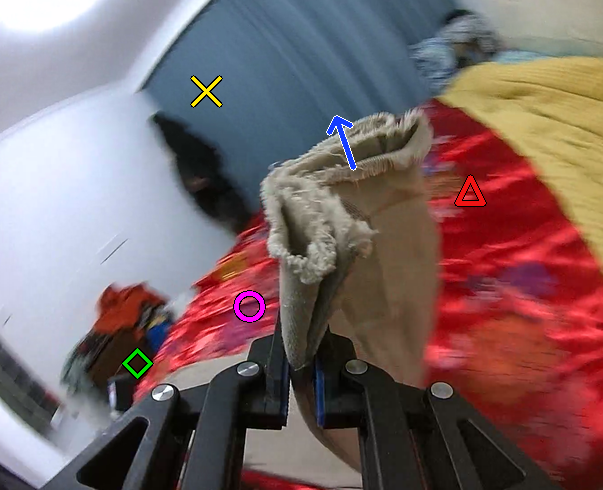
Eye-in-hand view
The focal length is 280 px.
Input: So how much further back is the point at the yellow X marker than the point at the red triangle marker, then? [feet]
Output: 6.2 ft
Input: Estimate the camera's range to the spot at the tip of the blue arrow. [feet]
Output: 7.7 ft
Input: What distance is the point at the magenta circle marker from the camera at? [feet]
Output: 2.6 ft
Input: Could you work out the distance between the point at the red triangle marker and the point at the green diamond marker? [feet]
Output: 6.4 ft
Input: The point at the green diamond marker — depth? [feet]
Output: 4.8 ft
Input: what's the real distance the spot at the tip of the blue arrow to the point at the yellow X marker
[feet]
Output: 4.5 ft
